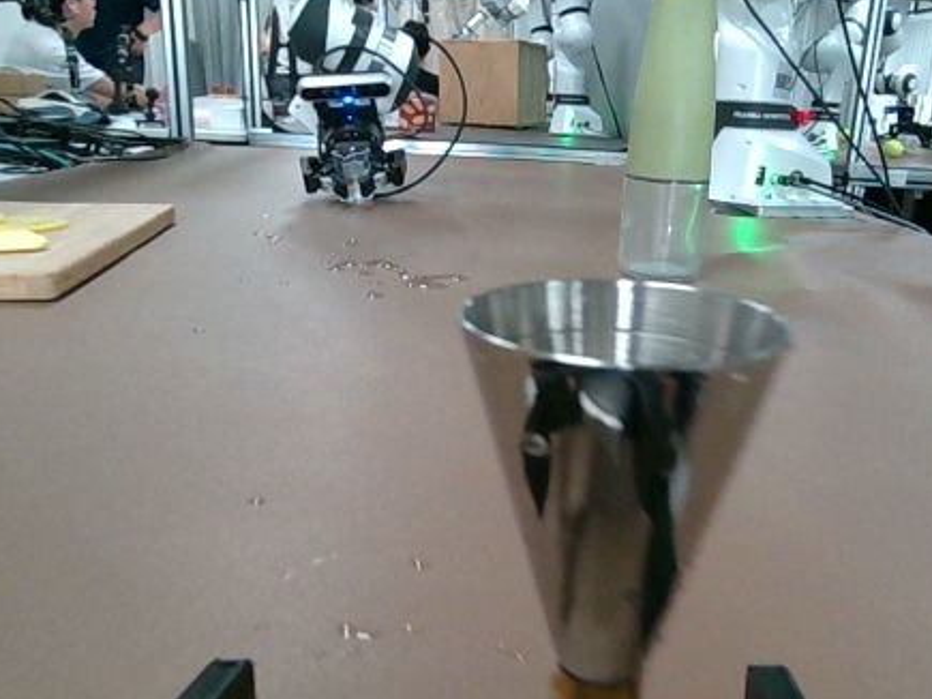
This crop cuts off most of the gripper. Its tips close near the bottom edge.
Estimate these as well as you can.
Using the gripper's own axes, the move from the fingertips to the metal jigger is 1.8 centimetres right, 6.5 centimetres up and 5.8 centimetres back.
